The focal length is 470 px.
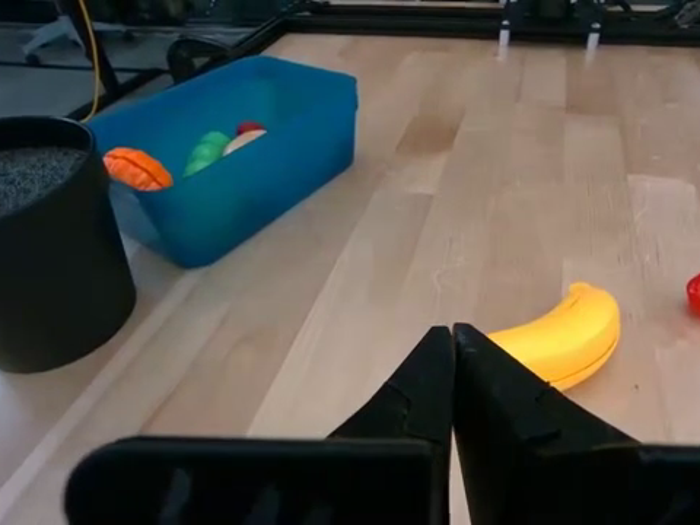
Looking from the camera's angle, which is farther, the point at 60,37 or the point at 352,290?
the point at 60,37

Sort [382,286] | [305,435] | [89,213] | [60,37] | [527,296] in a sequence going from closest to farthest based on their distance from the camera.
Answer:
[305,435] → [89,213] → [527,296] → [382,286] → [60,37]

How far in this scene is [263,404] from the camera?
0.23 meters

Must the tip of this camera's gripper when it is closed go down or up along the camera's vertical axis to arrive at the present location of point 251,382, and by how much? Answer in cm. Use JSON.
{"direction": "down", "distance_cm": 4.1}

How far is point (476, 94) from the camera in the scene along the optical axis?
1.577 ft

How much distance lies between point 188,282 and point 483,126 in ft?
0.95

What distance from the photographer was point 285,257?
1.042ft

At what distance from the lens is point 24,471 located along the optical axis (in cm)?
22.5

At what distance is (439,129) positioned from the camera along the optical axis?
0.43m

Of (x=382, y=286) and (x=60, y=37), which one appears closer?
(x=382, y=286)

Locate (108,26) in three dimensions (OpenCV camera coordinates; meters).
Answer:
(-1.770, -1.741, 3.684)

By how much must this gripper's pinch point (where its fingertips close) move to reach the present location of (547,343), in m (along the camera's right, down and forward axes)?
(0.067, 0.016, 0.096)

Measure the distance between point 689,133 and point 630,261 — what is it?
0.20 meters

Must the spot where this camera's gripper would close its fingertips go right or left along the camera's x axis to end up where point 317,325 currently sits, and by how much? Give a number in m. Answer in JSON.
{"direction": "left", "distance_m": 0.039}

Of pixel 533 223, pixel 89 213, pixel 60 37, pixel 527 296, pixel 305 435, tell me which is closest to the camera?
pixel 305 435

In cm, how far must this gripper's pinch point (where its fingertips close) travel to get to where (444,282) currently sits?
18.0

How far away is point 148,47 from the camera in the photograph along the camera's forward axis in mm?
3416

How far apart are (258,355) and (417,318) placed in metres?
0.09

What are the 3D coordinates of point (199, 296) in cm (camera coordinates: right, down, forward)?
(-9.1, 2.1, 29.9)

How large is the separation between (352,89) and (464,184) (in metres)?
0.11

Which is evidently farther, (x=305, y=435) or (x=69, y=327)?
(x=69, y=327)

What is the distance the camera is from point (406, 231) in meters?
0.33

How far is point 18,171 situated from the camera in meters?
0.27

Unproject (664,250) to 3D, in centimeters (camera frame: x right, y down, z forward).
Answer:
(20.1, -0.8, 28.1)

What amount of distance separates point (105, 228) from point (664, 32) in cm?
62.3

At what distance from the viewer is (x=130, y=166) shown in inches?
13.08

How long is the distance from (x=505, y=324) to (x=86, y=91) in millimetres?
3347
